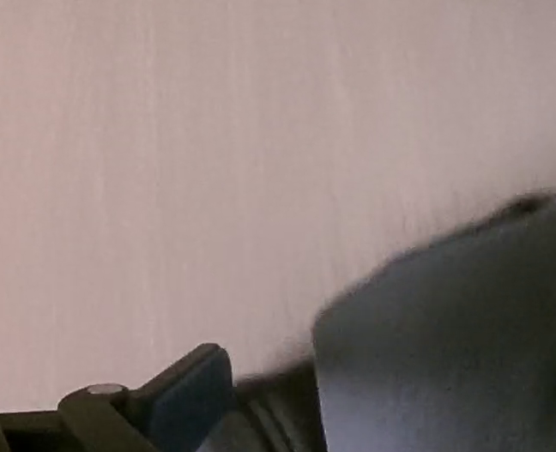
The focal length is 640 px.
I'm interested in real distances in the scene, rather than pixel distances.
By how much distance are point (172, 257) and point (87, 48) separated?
82mm

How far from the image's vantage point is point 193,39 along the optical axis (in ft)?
0.760

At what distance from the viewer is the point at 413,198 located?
0.775 feet

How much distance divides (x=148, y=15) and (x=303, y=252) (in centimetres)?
10.5

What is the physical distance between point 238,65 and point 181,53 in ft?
0.072

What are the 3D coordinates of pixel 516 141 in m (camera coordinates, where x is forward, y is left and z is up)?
(0.265, -0.103, 0.037)

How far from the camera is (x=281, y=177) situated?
8.77 inches

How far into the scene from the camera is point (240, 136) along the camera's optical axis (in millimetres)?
224

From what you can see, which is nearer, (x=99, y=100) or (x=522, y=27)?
(x=99, y=100)

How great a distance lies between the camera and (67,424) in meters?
0.089

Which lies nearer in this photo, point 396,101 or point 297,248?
point 297,248

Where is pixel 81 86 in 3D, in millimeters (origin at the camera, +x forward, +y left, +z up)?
(211, 69, 47)

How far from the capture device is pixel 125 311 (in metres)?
0.191

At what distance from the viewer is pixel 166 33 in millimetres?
229

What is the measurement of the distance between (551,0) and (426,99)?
0.126m

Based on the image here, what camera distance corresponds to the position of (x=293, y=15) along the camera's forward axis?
25.0 centimetres

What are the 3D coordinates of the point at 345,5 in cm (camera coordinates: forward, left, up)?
(26.1, -2.6, 9.3)

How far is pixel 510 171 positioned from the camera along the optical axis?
10.12 inches

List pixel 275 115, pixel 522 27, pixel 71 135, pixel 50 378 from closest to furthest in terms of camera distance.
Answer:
pixel 50 378 < pixel 71 135 < pixel 275 115 < pixel 522 27

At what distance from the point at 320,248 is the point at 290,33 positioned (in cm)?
8.8

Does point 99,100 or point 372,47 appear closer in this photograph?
point 99,100

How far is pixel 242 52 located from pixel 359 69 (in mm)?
48

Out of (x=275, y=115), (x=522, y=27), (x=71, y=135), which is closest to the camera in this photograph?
(x=71, y=135)
